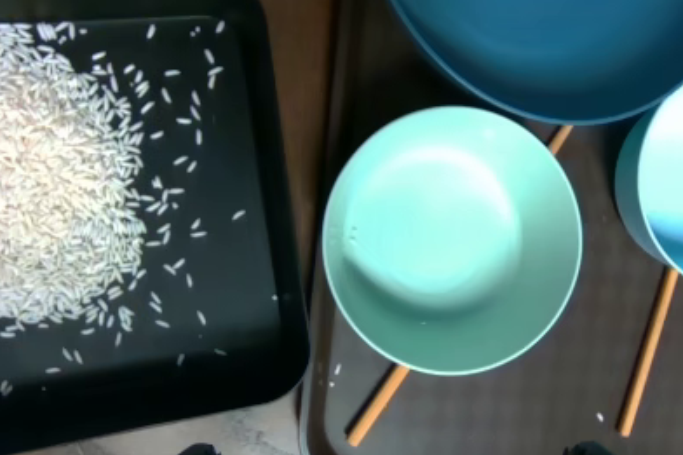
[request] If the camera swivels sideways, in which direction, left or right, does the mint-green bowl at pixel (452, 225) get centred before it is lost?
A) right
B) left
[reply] A
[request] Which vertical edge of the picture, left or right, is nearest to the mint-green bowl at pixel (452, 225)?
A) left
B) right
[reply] B
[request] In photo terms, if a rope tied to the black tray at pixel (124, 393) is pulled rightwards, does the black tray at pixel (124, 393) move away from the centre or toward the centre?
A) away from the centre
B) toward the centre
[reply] B
